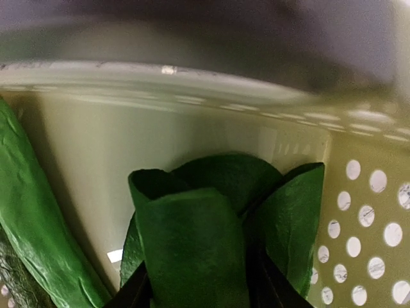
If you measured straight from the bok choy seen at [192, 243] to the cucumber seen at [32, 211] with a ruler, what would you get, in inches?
3.0 in

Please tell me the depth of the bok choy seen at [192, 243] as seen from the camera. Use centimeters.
6.3 cm

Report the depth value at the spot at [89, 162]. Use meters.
0.096 m

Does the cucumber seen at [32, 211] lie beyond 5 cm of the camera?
yes

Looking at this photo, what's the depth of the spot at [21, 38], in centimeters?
8.2 cm

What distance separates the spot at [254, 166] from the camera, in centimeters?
9.5 cm

